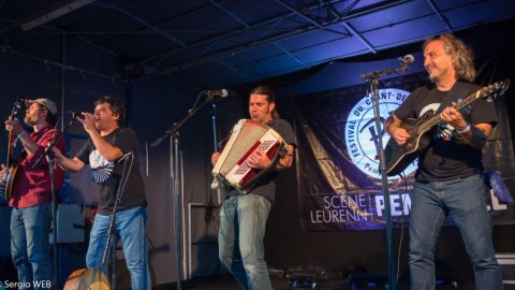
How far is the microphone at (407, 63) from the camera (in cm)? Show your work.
Edge pixels: (413, 55), (401, 70)
Physical span across the view ≈ 14.6 cm
Span in pixels = sqrt((413 - 401)^2 + (70 - 55)^2) = 19 px
Focal length ≈ 410 px
Depth = focal length * physical span / span in pixels = 410 * 14.6 / 19 = 315.1 cm
